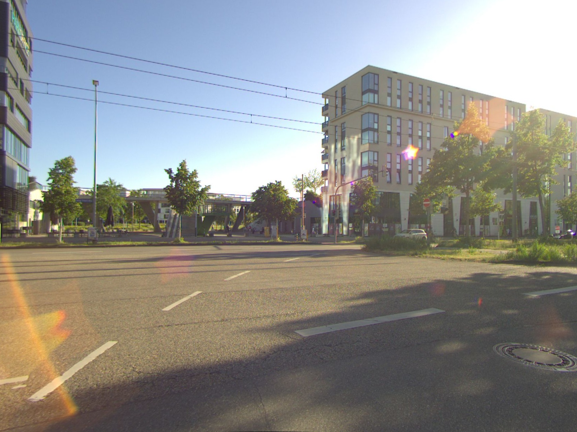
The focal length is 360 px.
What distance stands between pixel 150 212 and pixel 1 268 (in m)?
63.2

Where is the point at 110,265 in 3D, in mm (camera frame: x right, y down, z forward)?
(-5281, 1419, 10291)

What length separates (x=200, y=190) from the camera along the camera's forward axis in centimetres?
2859

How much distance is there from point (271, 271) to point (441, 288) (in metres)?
4.22

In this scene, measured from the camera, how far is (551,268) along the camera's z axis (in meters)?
11.8

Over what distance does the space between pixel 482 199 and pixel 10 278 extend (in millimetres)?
49680

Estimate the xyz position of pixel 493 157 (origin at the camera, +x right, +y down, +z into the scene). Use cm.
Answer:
(1501, -410, 2678)

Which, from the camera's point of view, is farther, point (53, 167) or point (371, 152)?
point (371, 152)

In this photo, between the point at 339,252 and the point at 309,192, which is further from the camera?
the point at 309,192

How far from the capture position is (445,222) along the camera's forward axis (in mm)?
62762

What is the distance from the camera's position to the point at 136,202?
244 feet

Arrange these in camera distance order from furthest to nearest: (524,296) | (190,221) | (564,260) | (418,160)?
(418,160)
(190,221)
(564,260)
(524,296)

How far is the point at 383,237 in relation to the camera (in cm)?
2048

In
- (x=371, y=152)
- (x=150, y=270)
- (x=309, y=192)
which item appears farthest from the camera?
(x=309, y=192)

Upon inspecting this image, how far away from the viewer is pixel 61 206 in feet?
79.9

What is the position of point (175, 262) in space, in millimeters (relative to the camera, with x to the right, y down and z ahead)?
(-3585, 1415, 11029)

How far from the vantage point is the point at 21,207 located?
41687mm

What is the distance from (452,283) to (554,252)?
8.83 meters

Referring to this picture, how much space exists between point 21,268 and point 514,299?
38.9 feet

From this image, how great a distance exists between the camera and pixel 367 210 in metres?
38.0

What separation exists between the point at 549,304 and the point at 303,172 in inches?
2865

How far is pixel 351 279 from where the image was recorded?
8.81m

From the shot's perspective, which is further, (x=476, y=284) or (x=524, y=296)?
(x=476, y=284)
